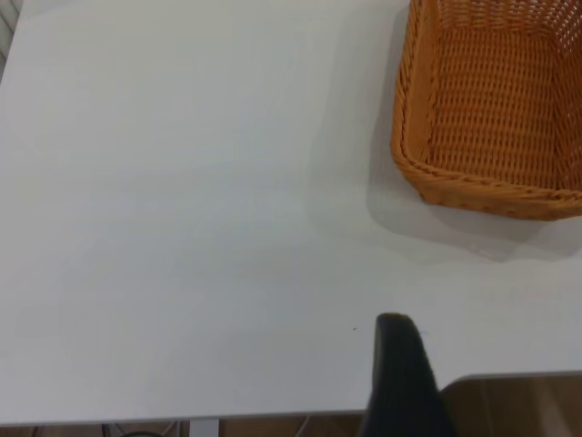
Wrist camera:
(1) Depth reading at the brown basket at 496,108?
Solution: 0.567 metres
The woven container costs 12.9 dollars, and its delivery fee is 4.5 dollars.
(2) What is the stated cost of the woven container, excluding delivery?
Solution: The stated cost of the woven container is 12.9 dollars.
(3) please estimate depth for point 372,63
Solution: 0.613 metres
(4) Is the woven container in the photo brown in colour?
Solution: Yes, it is brown.
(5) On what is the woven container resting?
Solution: The woven container is resting on a white tabletop.
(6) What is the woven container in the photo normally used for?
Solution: Holding or storing items.
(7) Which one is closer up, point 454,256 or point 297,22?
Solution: point 454,256
